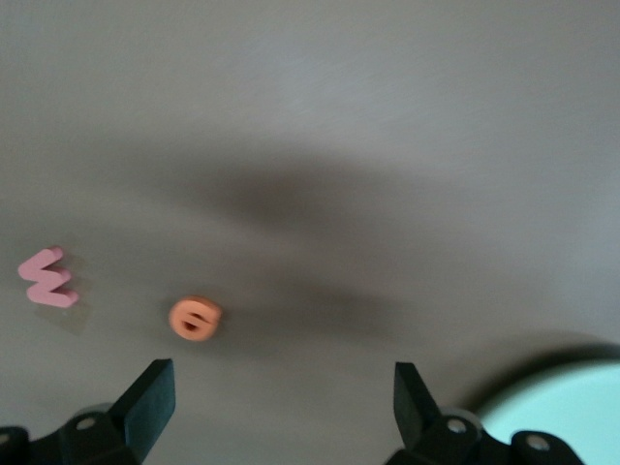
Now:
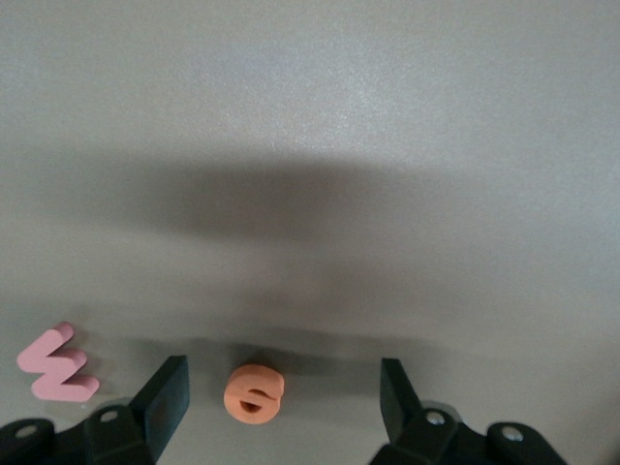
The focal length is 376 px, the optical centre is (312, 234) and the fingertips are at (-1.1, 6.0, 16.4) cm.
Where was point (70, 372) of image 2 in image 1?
[57, 284]
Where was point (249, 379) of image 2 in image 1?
[191, 304]
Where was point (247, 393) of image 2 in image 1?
[188, 316]
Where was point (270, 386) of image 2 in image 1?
[208, 313]
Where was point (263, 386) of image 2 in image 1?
[202, 312]
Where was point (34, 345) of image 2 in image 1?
[32, 259]
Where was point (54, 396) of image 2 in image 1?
[43, 300]
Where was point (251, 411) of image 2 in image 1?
[191, 330]
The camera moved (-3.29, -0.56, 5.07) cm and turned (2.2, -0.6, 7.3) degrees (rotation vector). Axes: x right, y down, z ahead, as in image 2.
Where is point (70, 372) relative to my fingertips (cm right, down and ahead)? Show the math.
Match in image 1: (57, 284)
Lens distortion: small
Corrected for the turn = (57, 284) rotated by (-2.2, 0.6, -7.3) degrees = (70, 330)
Shift in y = 330 - 372 = -42 px
Pixels from centre = 330 - 234 = 96 px
Depth = (focal length * move down - pixels from centre * move ahead) / shift = (376 * (-0.56) - 96 * 5.07) / (-42) = (-210.56 - 486.72) / (-42) = -697.28 / (-42) = 16.6 cm
Right of the camera ~ -10.8 cm
Down from the camera ~ 6.2 cm
From the fingertips = (right, down, depth) - fingertips = (-10.8, 6.2, 16.6) - (-1.1, 6.0, 16.4) = (-9.7, 0.2, 0.2) cm
Would closing now pinch that exact spot? no
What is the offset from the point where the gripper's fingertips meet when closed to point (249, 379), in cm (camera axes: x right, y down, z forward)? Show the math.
Match in image 1: (191, 304)
Lens distortion: small
Corrected for the turn = (191, 304) rotated by (-2.2, 0.6, -7.3) degrees = (205, 333)
Shift in y = 333 - 379 = -46 px
Pixels from centre = 333 - 234 = 99 px
Depth = (focal length * move down - pixels from centre * move ahead) / shift = (376 * (-0.56) - 99 * 5.07) / (-46) = (-210.56 - 501.93) / (-46) = -712.49 / (-46) = 15.5 cm
Right of the camera = (x - centre x) * depth / focal length = (249 - 312) * 15.5 / 376 = -2.6 cm
Down from the camera = (y - centre y) * depth / focal length = (379 - 234) * 15.5 / 376 = 6.0 cm
From the fingertips = (right, down, depth) - fingertips = (-2.6, 6.0, 15.5) - (-1.1, 6.0, 16.4) = (-1.5, 0.0, -0.9) cm
Would closing now pinch that exact spot? yes
